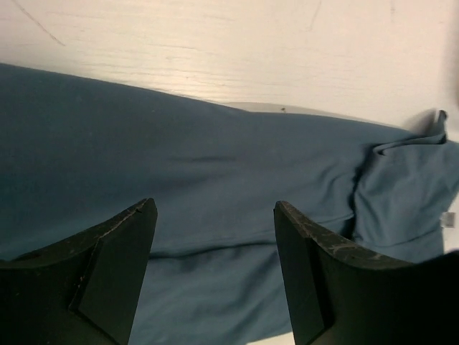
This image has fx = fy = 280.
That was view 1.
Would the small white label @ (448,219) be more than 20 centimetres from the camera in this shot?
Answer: yes
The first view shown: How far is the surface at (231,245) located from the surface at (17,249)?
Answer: about 15.6 centimetres
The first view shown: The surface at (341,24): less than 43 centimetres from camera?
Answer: yes
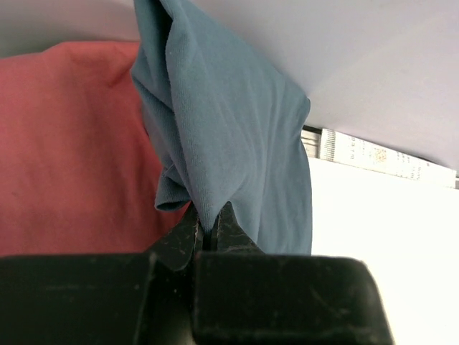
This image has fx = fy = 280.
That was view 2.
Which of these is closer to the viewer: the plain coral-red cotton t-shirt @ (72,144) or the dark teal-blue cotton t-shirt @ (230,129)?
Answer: the dark teal-blue cotton t-shirt
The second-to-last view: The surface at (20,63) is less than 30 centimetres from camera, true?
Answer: yes
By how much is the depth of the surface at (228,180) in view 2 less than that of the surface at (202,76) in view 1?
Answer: 7.1 centimetres
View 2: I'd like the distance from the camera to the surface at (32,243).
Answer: about 17.9 centimetres
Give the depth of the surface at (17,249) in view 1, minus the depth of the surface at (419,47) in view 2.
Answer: -2.8 centimetres
